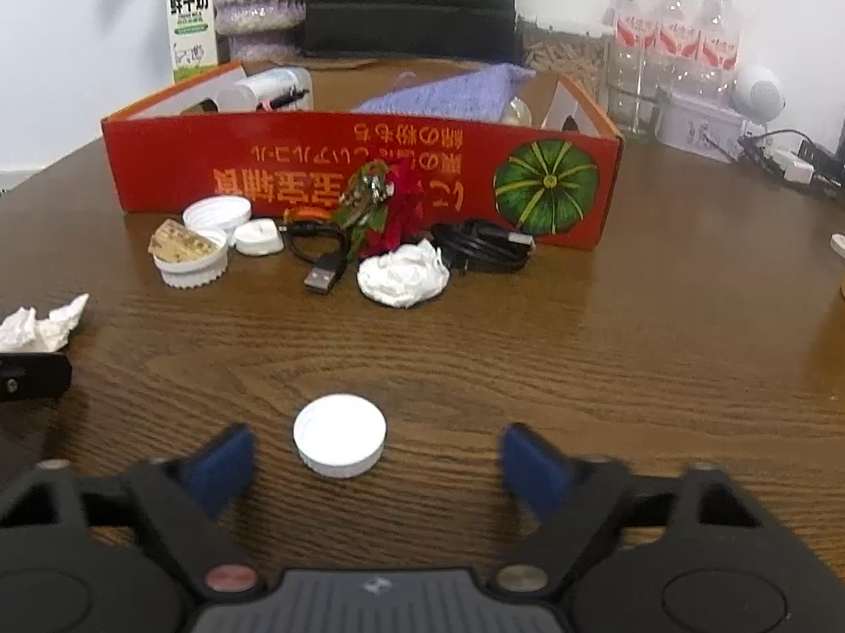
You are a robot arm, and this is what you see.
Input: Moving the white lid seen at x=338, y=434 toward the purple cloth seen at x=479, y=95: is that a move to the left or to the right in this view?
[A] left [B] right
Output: B
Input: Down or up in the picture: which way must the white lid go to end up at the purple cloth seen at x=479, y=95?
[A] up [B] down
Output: A
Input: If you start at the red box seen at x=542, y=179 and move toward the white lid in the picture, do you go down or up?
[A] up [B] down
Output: B
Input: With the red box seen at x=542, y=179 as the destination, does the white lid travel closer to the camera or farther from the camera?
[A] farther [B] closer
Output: A
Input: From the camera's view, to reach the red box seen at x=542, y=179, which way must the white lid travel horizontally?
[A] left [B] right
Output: B
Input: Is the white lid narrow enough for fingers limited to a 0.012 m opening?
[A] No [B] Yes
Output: A
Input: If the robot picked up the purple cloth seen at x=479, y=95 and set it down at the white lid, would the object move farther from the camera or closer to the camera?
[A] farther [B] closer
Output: B
